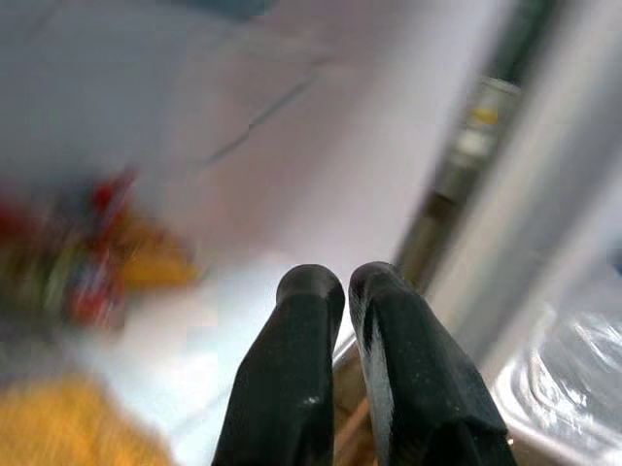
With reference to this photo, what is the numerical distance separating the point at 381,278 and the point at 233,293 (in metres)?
0.249

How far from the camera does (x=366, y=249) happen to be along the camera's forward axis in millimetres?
339

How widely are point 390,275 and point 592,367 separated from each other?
8.83 inches

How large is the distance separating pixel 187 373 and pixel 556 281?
229 mm

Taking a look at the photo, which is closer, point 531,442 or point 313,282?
point 313,282

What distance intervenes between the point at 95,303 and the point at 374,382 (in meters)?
0.221

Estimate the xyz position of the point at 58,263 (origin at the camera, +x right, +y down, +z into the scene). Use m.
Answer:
(-0.158, 0.017, 0.241)

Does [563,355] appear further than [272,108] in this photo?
No

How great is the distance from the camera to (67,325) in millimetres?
248

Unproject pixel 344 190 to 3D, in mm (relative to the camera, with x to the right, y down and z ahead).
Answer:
(25, -38, 332)

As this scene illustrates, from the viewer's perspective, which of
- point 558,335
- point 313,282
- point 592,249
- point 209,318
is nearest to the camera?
point 313,282

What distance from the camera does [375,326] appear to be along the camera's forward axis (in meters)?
0.076

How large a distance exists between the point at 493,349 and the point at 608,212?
0.111 meters

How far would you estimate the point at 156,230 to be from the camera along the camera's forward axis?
298 mm

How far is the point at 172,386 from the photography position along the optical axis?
0.244 meters

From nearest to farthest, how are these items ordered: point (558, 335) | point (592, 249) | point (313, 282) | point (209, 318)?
point (313, 282) → point (592, 249) → point (558, 335) → point (209, 318)

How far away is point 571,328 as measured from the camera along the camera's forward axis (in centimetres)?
24.1

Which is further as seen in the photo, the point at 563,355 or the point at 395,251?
the point at 395,251

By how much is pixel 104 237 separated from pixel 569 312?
299mm

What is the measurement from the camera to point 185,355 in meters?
0.263

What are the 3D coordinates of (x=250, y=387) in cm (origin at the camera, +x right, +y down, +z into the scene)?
(-1.0, 2.4, 6.1)

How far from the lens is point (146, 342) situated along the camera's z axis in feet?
0.855

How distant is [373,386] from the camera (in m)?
0.075
